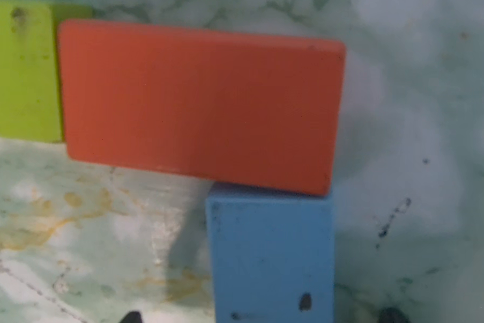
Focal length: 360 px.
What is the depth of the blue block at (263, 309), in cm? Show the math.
True size ~ 2.8 cm
Edges: (215, 309), (333, 309)
Size in the image = 333 - 215 = 118 px
Distance = focal length * true size / size in the image = 360 * 2.8 / 118 = 8.5 cm
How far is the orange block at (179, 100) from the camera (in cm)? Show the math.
True size ~ 5.9 cm
Edges: (61, 87), (337, 119)
Size in the image = sqrt((337 - 61)**2 + (119 - 87)**2) = 278 px
Distance = focal length * true size / size in the image = 360 * 5.9 / 278 = 7.6 cm
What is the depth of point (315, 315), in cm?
8.2
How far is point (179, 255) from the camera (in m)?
0.10
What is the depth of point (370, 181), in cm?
8.8
